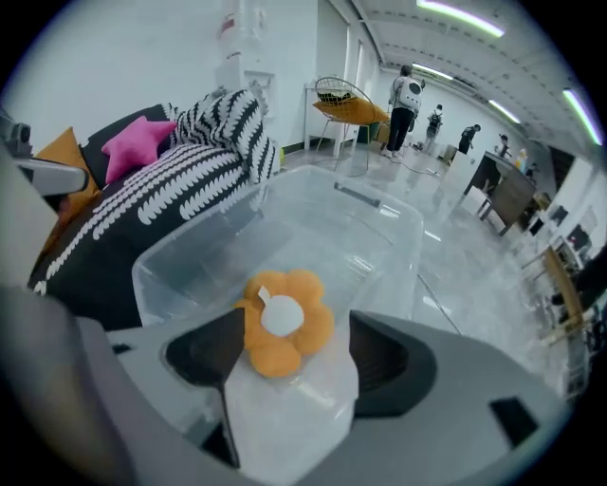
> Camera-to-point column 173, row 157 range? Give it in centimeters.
That's 34.8 centimetres.
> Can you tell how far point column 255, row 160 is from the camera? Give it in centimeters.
40.8 centimetres, roughly.
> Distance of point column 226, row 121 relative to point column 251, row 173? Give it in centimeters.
Best guess: 17.1 centimetres.
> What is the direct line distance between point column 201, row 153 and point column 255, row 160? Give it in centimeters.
I get 16.9 centimetres.
